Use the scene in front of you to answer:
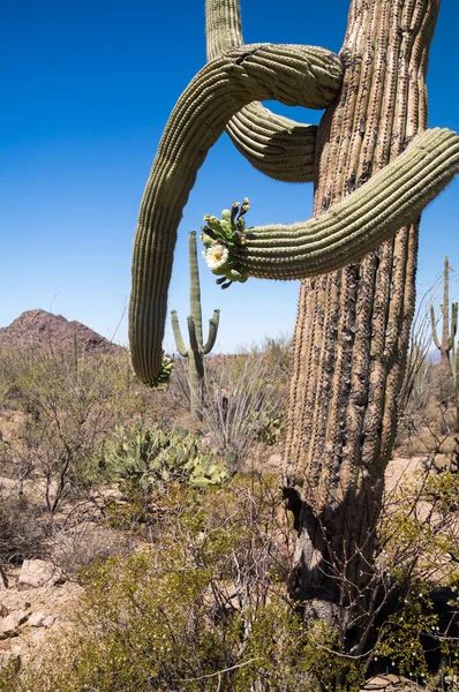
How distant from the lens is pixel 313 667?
298 cm

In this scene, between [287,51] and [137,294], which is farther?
[137,294]

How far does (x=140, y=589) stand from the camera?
322cm

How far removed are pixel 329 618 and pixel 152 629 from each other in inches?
42.3

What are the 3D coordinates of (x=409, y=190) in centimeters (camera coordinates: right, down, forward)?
(86, -74, 275)

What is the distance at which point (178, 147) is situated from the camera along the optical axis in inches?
153

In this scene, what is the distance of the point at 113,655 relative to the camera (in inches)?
112

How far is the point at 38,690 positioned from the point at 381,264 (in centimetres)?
285

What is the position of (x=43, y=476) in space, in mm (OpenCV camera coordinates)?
(-2298, 1615, 7156)

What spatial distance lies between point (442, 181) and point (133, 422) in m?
6.78

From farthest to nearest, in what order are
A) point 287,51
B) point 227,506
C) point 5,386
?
point 5,386 → point 227,506 → point 287,51

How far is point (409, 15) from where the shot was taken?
332 centimetres

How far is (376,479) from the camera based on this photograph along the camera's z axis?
3223mm

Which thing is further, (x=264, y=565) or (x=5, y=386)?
(x=5, y=386)

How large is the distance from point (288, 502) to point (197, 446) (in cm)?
440

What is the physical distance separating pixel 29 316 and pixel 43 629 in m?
24.2

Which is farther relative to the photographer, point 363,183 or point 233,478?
point 233,478

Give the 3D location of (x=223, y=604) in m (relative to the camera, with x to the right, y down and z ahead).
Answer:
(-0.03, 1.42, 3.19)

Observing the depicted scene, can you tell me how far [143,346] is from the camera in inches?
175

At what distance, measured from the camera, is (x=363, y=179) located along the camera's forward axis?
3.15 m

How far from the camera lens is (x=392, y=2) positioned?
131 inches

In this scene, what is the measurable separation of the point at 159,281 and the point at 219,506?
225cm

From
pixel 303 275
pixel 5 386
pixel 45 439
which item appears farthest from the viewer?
pixel 5 386
